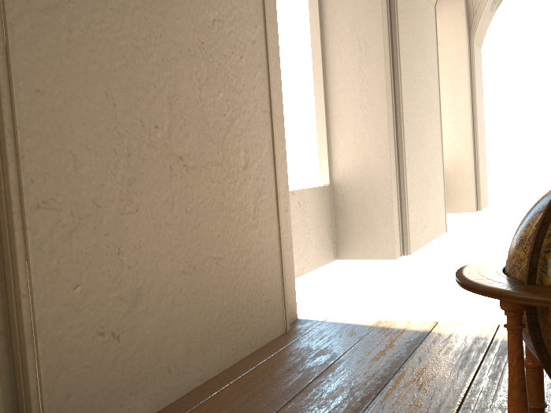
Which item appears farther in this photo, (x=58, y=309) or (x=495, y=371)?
(x=495, y=371)

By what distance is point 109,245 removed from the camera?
12.8 ft

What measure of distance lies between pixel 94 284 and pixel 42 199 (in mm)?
591

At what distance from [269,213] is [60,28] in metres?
2.74

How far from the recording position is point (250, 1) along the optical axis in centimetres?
575

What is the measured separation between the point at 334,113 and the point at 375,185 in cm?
122

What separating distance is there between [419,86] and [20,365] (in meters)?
9.51

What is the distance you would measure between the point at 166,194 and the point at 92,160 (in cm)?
75

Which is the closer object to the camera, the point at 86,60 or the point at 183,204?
the point at 86,60

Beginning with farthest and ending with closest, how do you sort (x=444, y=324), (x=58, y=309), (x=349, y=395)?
(x=444, y=324)
(x=349, y=395)
(x=58, y=309)

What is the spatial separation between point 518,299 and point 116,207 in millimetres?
2400

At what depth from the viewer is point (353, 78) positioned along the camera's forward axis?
1019 centimetres

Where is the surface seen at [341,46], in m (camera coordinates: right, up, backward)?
(0.95, 2.33, -10.23)

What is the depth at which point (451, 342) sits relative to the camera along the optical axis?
5.44m

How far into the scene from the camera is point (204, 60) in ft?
16.4

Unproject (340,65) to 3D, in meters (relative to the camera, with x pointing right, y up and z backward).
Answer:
(0.94, 2.05, -10.26)

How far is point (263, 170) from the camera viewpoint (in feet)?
19.2

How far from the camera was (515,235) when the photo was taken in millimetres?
2678

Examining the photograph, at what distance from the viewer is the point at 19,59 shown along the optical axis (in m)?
3.32

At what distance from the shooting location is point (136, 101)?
13.8ft

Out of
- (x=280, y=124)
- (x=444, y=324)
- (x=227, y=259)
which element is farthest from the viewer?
(x=280, y=124)

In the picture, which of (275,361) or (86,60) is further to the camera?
(275,361)

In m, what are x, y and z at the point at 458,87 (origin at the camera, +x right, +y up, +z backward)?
(4.44, 2.89, -17.27)
